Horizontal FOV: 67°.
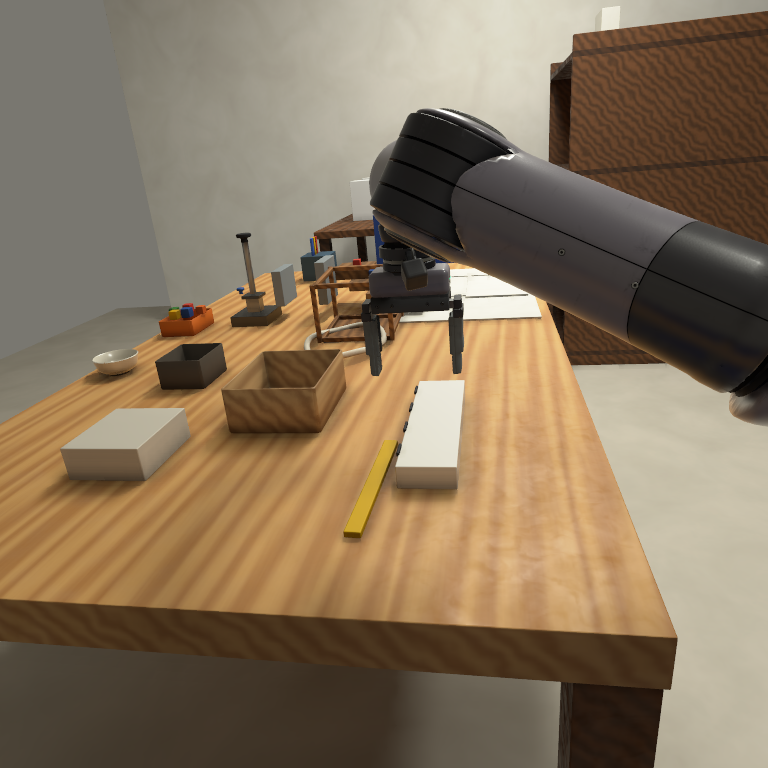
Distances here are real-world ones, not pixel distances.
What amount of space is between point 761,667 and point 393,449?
116.6 centimetres

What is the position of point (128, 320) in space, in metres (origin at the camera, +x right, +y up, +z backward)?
(-2.396, 0.595, -5.424)

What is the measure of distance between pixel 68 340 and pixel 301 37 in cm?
307.1

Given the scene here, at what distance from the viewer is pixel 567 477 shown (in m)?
0.848

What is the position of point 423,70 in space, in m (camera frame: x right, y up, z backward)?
(0.282, 2.235, -4.124)

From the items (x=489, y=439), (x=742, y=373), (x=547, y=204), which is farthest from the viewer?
(x=489, y=439)

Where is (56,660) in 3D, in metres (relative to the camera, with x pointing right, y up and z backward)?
(-0.914, -0.771, -1.614)

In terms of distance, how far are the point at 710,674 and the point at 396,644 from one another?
1.176 m

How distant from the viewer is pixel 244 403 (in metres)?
1.053

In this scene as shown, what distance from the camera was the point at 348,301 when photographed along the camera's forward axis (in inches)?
79.41

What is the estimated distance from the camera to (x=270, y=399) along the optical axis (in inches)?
41.00

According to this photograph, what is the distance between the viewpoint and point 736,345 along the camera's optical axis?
0.974 feet

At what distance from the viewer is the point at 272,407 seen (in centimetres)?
104.7

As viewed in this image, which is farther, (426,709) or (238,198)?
(238,198)

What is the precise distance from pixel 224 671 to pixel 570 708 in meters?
1.162

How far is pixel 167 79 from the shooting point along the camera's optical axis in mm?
4426

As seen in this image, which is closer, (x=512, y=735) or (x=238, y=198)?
(x=512, y=735)

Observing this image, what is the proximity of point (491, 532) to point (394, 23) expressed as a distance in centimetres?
427.3

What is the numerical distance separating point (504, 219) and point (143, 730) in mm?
1539

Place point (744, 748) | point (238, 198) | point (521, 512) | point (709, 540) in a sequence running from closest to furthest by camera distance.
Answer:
point (521, 512) → point (744, 748) → point (709, 540) → point (238, 198)

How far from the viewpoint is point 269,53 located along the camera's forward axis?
13.923 feet

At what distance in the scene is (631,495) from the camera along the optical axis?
2.123m

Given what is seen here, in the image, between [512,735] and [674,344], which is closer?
[674,344]
